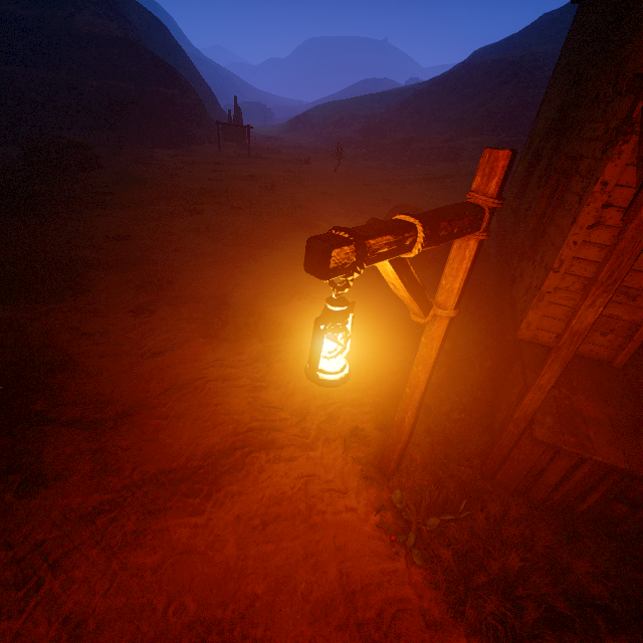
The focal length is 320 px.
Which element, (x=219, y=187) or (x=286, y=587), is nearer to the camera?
(x=286, y=587)

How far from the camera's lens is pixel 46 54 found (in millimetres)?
22859

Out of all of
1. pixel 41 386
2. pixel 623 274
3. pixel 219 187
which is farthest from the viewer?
pixel 219 187

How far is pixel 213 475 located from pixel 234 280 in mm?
4859

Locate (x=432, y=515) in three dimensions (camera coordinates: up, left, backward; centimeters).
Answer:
(-197, -112, -325)

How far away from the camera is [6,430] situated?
3771mm

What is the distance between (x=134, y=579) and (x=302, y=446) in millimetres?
1964

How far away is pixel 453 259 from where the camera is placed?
2.36m

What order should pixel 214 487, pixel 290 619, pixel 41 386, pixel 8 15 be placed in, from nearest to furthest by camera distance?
1. pixel 290 619
2. pixel 214 487
3. pixel 41 386
4. pixel 8 15

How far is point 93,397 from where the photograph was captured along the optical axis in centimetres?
430

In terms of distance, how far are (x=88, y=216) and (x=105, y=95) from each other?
19.1 m

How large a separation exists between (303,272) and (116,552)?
6.57 m

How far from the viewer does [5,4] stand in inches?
935

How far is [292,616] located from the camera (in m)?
2.64

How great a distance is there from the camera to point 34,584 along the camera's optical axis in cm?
264

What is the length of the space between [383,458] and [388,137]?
3971cm

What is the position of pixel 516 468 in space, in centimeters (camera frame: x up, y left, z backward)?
(-163, -217, -357)

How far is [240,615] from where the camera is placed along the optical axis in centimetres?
262

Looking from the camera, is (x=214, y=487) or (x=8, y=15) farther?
(x=8, y=15)

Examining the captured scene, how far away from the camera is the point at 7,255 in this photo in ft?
24.3

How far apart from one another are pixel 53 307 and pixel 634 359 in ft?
31.2

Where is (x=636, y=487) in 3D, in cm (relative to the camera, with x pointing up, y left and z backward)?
(-163, -308, -315)
